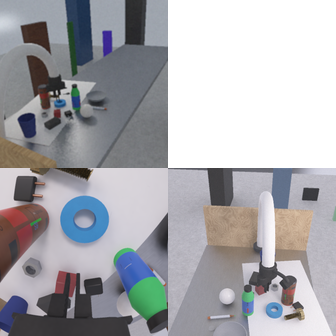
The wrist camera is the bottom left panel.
[INFO] the can @ <2, 241>/the nut @ <31, 270> closer to camera: The can
[INFO] the bottle @ <143, 289>/the charger @ <94, 286> closer to camera: The bottle
[INFO] point <45, 226>/the block @ <62, 282> closer to camera: Point <45, 226>
[INFO] point <65, 188>/the ball @ <125, 306> closer to camera: Point <65, 188>
[INFO] estimated 3D distance, the block @ <62, 282> to the nut @ <31, 270>: 3 in
[INFO] camera-nearest of point <63, 248> and point <34, 187>: Point <34, 187>
[INFO] point <154, 177> depth value: 5 in
